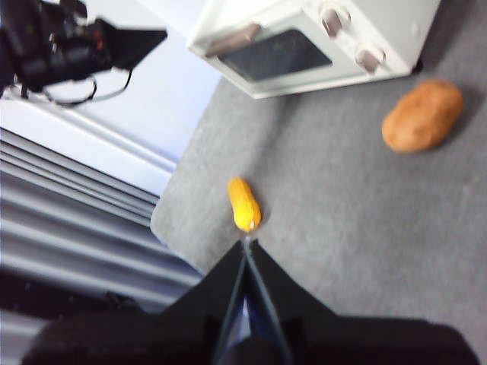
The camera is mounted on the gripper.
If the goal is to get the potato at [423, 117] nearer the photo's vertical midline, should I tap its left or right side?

right

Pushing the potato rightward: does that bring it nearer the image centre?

no

